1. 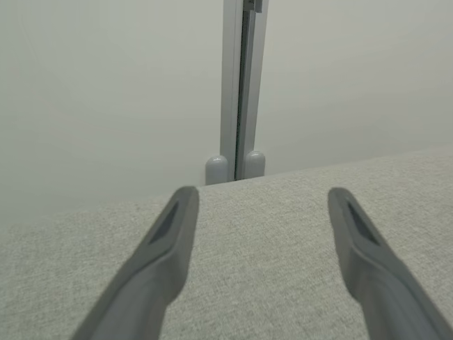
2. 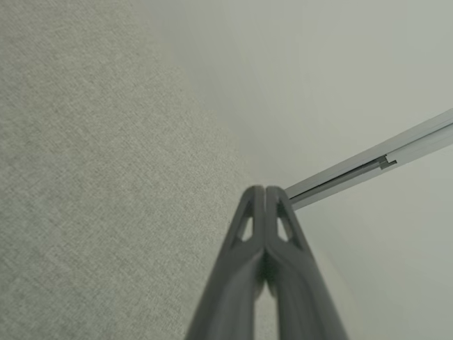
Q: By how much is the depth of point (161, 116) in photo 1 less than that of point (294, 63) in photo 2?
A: 12.5 cm
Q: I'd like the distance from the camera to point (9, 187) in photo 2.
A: around 17.5 cm
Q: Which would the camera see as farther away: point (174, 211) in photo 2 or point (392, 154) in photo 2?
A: point (392, 154) in photo 2
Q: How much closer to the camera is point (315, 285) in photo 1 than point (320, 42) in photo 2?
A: 43.6 cm
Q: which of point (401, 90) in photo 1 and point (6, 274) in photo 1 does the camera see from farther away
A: point (401, 90) in photo 1
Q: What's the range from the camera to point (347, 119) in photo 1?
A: around 63.8 cm
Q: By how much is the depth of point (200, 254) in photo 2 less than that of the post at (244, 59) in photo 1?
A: 29.4 cm
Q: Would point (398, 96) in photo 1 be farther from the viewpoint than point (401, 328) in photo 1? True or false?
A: true
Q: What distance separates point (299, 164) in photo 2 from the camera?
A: around 74.2 cm
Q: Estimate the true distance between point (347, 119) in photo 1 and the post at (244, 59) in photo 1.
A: around 23.9 cm
